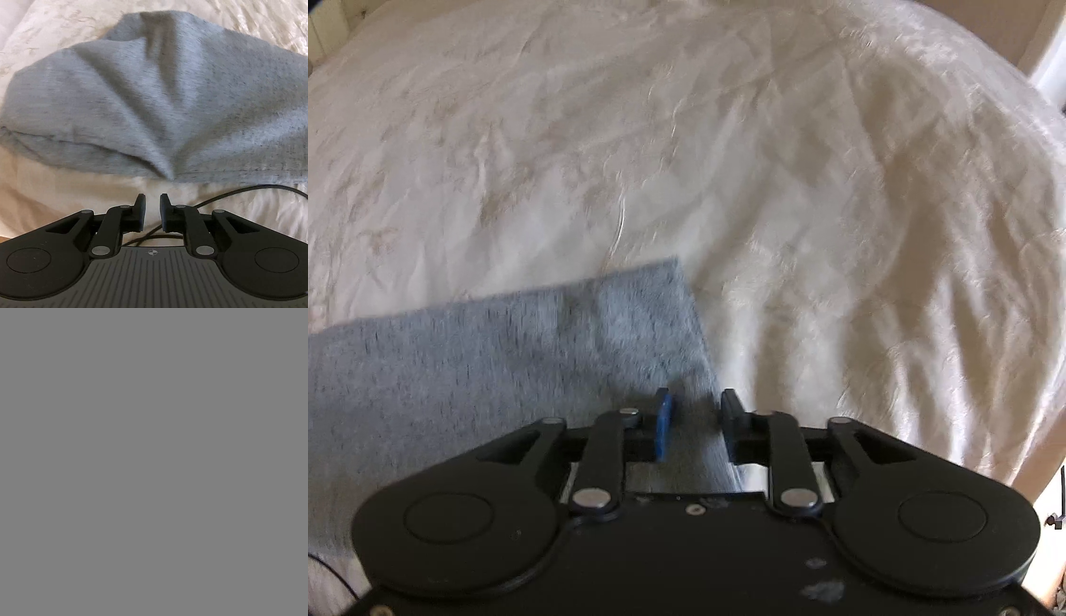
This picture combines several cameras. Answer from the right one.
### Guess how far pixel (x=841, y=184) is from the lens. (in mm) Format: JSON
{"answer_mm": 193}

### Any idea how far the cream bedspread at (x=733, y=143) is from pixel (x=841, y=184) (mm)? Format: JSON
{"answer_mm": 72}

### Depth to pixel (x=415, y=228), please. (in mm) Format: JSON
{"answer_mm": 189}

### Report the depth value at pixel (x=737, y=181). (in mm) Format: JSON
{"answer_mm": 194}

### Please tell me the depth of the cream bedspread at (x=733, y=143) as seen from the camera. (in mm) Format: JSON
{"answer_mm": 198}

